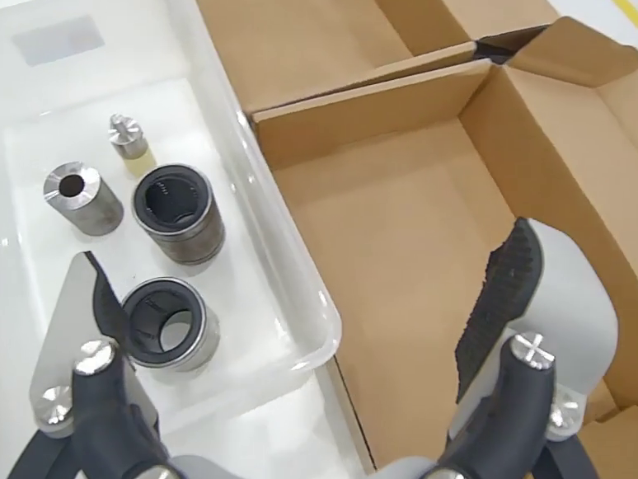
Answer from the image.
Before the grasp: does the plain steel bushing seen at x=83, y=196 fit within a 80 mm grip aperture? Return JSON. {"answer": true}
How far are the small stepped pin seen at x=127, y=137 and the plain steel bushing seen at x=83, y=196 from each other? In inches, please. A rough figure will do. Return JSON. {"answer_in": 2}
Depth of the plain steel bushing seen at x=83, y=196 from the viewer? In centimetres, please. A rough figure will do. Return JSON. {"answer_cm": 26}
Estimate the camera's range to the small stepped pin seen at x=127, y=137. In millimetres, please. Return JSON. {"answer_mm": 289}
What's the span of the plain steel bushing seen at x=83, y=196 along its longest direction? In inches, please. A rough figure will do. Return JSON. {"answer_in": 2}
